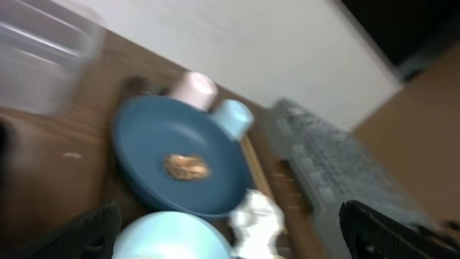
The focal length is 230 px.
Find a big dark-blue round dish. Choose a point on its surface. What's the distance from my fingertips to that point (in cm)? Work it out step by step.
Where the fingertips would meet: pixel (229, 212), depth ≈ 9.5 cm
Big dark-blue round dish: pixel (162, 128), depth ≈ 36.0 cm
Forward = object depth - fingertip depth = 36.0 - 9.5 = 26.5 cm
Right of the fingertips ≈ -10.7 cm
Down from the fingertips ≈ -3.6 cm
Straight-line distance = sqrt(forward^2 + right^2 + down^2) = sqrt(26.5^2 + (-10.7)^2 + (-3.6)^2) = 28.8 cm
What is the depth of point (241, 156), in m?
0.376
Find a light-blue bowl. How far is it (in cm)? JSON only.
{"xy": [169, 234], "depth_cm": 23.4}
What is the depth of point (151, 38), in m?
0.539
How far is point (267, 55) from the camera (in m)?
0.667
